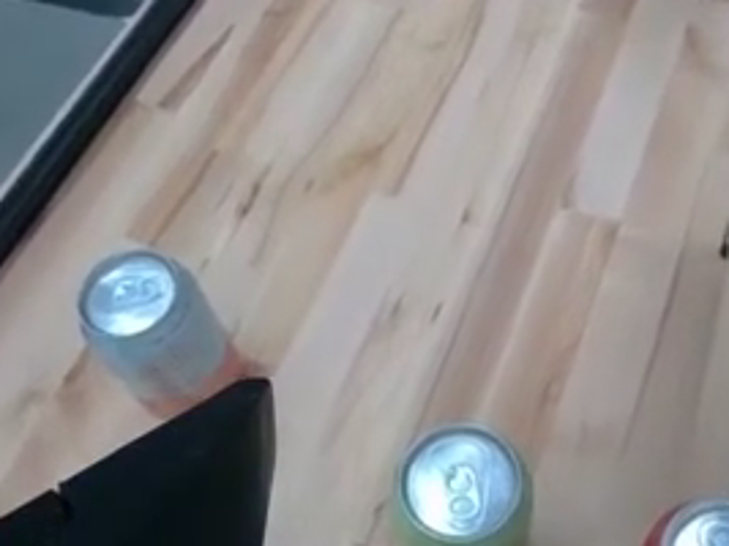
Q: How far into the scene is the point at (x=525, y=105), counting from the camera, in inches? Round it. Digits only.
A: 26
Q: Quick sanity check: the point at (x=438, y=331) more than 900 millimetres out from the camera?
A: no
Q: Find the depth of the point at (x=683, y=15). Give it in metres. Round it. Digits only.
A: 0.70
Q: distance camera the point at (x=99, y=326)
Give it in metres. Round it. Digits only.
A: 0.47
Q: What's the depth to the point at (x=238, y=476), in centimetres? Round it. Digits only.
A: 9
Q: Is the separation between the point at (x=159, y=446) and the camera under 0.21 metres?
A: yes
